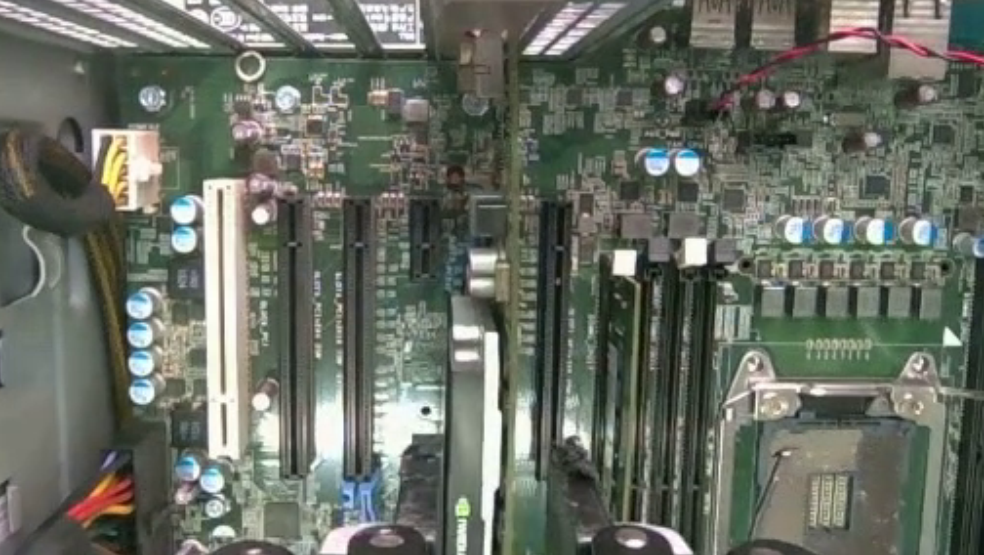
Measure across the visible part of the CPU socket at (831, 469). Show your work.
True size ≈ 7.7 cm
Edges: (718, 462), (944, 477)
Apparent size = √((944 − 718)² + (477 − 462)²) = 226 px
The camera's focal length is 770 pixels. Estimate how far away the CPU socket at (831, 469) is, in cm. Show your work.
Depth = focal length × true size / apparent size = 770 × 7.7 / 226 = 26.2 cm
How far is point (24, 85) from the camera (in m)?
0.196
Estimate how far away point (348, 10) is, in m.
0.167
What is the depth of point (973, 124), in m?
0.244
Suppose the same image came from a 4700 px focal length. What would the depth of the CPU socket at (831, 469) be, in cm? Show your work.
Depth = focal length × true size / apparent size = 4700 × 7.7 / 226 = 160.1 cm
